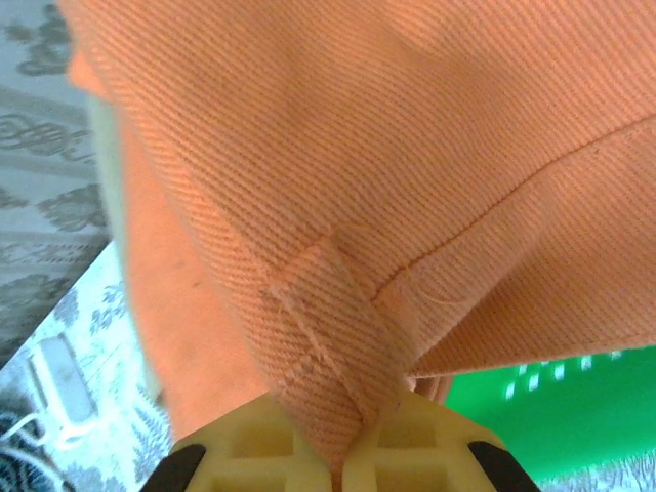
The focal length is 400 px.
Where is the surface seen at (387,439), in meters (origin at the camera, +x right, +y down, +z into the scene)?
(0.009, 0.031, 0.064)

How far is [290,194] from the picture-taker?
67mm

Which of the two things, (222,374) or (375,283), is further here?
(222,374)

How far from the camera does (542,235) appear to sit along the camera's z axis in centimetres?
8.5

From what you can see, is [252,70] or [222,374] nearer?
[252,70]

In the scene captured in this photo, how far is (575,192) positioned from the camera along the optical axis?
0.273ft

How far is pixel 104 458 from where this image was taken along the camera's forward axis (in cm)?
38.0

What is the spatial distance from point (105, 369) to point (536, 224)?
40.8 centimetres

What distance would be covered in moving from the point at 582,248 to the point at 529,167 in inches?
0.80

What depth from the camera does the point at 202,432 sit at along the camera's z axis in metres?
0.07

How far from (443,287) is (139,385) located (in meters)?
0.35

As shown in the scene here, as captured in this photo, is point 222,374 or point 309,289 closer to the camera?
point 309,289

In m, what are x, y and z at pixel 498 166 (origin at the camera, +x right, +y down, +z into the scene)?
(0.034, -0.016, 0.082)

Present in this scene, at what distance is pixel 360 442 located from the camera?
62 mm

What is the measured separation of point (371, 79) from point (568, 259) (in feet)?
0.18

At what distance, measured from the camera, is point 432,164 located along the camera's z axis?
0.258 ft

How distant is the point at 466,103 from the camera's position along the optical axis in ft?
0.27

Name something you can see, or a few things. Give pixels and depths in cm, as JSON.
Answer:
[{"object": "trousers", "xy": [390, 154], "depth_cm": 7.6}]
